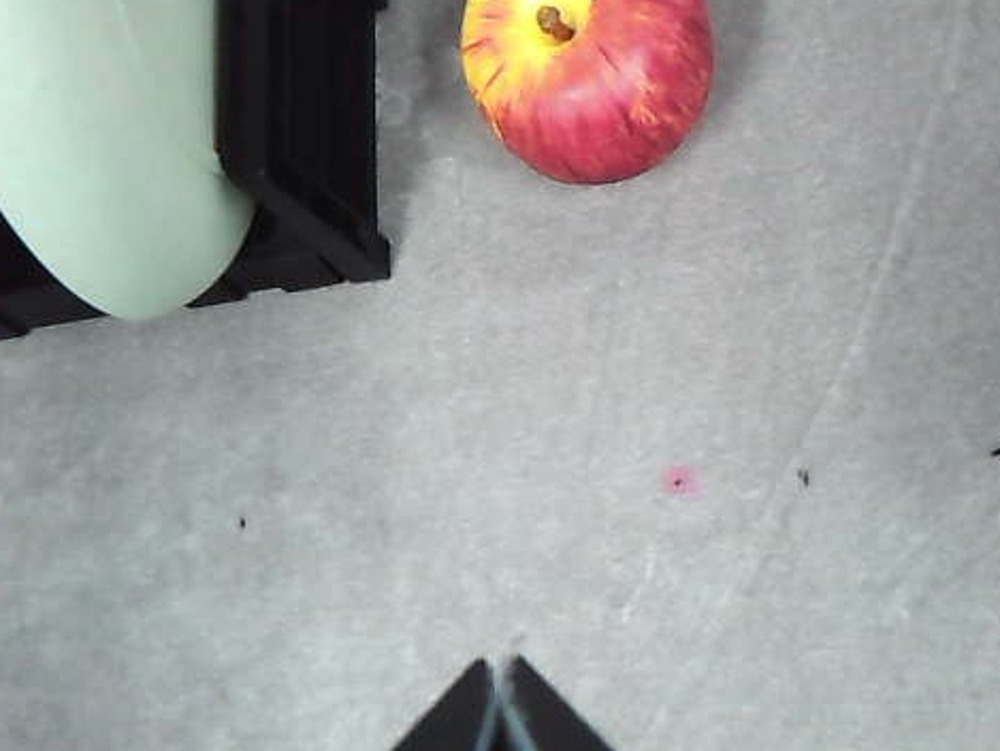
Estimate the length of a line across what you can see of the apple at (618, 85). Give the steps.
Actual span ≈ 6.9 cm
Edges: (470, 85), (711, 85)
Span in pixels = 711 - 470 = 241 px
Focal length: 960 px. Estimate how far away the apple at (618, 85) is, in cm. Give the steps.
Depth = focal length · actual span / span in pixels = 960 · 6.9 / 241 = 27.5 cm
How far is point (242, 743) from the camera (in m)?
0.339
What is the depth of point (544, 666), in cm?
30.7
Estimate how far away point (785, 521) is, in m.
0.288
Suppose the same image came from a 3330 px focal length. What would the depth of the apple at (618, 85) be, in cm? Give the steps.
Depth = focal length · actual span / span in pixels = 3330 · 6.9 / 241 = 95.3 cm
